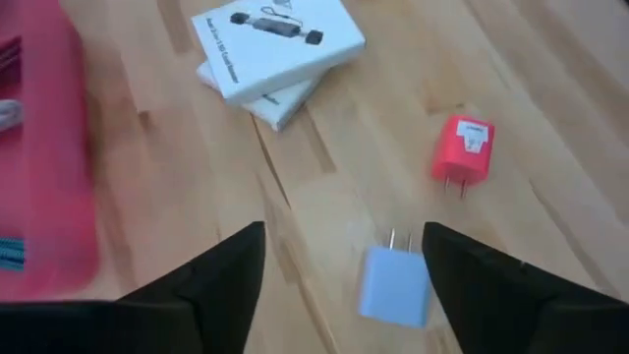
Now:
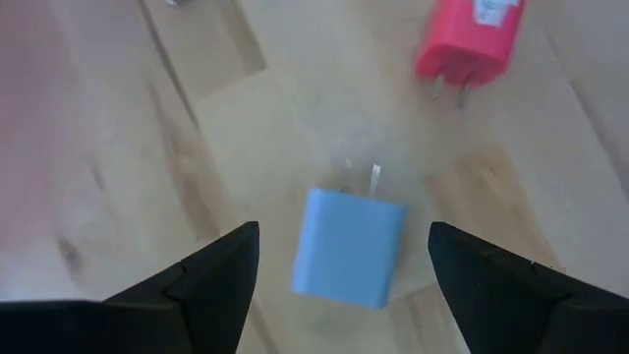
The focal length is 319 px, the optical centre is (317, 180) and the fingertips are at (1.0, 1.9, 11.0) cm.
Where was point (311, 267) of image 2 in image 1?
[372, 298]
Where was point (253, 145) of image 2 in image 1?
[327, 219]
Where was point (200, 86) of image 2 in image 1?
[292, 181]
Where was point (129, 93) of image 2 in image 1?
[245, 185]
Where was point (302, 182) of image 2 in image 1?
[360, 244]
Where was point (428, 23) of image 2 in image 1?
[436, 150]
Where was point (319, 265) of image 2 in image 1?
[378, 296]
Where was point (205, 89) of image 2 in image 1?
[296, 183]
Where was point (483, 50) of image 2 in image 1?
[471, 166]
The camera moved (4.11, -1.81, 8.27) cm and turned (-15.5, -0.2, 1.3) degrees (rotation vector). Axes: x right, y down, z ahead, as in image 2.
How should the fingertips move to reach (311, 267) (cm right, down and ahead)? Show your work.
In image 1: (372, 298)
Lens distortion: small
Without the rotation = (372, 298) rotated by (15.5, 0.2, -1.3) degrees = (371, 206)
Shift in y = 206 - 267 = -61 px
Pixels from centre = 206 - 180 = 26 px
Depth = (focal length * move down - pixels from centre * move ahead) / shift = (319 * (-1.81) - 26 * 8.27) / (-61) = (-577.39 - 215.02) / (-61) = -792.41 / (-61) = 13.0 cm
Right of the camera = (x - centre x) * depth / focal length = (311 - 317) * 13.0 / 319 = -0.2 cm
Down from the camera = (y - centre y) * depth / focal length = (267 - 180) * 13.0 / 319 = 3.5 cm
From the fingertips = (right, down, depth) - fingertips = (-0.2, 3.5, 13.0) - (1.0, 1.9, 11.0) = (-1.2, 1.6, 2.0) cm
Between the fingers? no
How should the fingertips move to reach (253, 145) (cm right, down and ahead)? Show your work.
In image 1: (327, 219)
Lens distortion: small
Without the rotation = (327, 219) rotated by (15.5, 0.2, -1.3) degrees = (328, 132)
Shift in x = 328 - 253 = 75 px
Pixels from centre = 328 - 317 = 11 px
Depth = (focal length * move right - pixels from centre * move ahead) / shift = (319 * 4.11 - 11 * 8.27) / 75 = (1311.09 - 90.97) / 75 = 1220.12 / 75 = 16.3 cm
Right of the camera = (x - centre x) * depth / focal length = (253 - 317) * 16.3 / 319 = -3.3 cm
Down from the camera = (y - centre y) * depth / focal length = (145 - 180) * 16.3 / 319 = -1.8 cm
From the fingertips = (right, down, depth) - fingertips = (-3.3, -1.8, 16.3) - (1.0, 1.9, 11.0) = (-4.3, -3.7, 5.3) cm
Between the fingers? no
